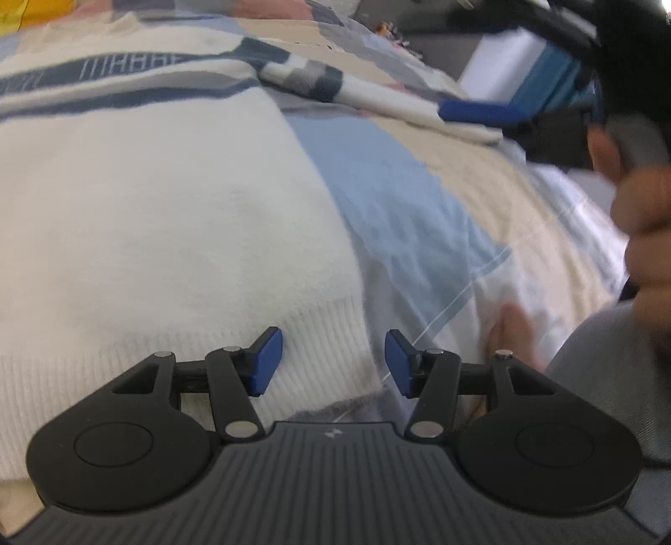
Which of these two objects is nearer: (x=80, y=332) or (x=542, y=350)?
(x=80, y=332)

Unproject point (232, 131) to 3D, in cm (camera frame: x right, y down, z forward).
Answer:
(-8.8, -11.1, 24.0)

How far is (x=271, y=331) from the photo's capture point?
0.129m

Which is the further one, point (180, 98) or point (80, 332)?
point (180, 98)

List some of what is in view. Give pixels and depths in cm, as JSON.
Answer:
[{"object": "patchwork quilt", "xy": [390, 189], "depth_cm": 27.8}, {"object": "cream sweater", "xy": [159, 201], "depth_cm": 17.5}]

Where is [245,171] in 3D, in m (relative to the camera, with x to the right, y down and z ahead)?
(-0.066, -0.066, 0.215)

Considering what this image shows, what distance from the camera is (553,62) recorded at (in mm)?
1346

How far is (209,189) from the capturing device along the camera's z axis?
19.5 centimetres

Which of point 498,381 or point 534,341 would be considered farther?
point 534,341

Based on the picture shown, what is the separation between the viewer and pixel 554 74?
4.548ft

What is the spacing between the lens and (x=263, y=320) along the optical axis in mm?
154

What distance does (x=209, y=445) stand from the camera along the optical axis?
5.5 centimetres

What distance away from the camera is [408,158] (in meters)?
0.341

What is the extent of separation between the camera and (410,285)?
0.212 m

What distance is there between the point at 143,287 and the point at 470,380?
15.0 cm

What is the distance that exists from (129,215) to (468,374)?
0.193 metres

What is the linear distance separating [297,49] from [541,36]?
2.013ft

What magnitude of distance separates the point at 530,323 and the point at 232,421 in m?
0.241
